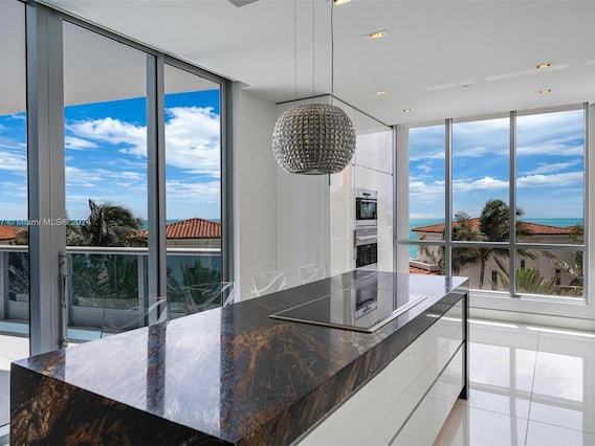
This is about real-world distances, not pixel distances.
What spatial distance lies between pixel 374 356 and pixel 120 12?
2.58 meters

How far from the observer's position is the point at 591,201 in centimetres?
496

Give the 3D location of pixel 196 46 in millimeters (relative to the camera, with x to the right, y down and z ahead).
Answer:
(-777, -1357, 3168)

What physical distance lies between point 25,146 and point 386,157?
436 centimetres

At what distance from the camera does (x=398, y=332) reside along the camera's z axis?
163 cm

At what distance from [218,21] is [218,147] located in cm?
158

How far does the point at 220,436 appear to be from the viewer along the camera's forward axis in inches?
32.7

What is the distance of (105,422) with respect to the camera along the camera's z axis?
3.22ft

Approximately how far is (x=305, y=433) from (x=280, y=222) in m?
3.68

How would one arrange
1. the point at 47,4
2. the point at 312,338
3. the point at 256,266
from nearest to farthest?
the point at 312,338, the point at 47,4, the point at 256,266

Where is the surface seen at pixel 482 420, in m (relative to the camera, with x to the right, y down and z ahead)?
(1.26, 1.34, 2.83)

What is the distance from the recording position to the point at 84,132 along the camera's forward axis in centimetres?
290

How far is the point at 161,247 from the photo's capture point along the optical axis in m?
3.49

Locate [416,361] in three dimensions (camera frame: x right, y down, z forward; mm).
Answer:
(556, 649, 1942)

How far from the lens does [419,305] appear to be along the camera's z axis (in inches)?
82.0

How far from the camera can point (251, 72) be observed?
12.2 feet

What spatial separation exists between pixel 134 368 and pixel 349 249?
12.0ft

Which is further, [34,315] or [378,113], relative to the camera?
[378,113]

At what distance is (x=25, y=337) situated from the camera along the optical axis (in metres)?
2.59

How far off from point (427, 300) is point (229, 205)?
2.55 metres

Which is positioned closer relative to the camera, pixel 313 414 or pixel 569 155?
pixel 313 414

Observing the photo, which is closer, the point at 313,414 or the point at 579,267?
the point at 313,414

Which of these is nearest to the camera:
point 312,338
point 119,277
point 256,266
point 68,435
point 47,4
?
point 68,435
